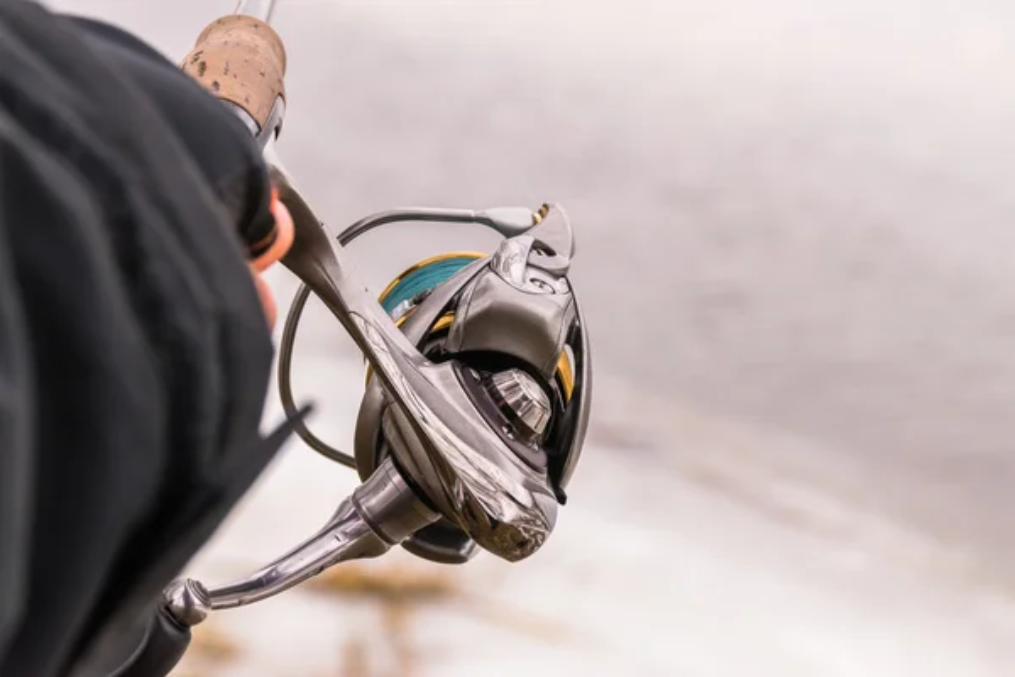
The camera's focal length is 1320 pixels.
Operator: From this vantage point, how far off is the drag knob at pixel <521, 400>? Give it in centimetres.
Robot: about 32.3 cm
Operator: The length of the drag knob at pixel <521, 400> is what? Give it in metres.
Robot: about 0.018 m
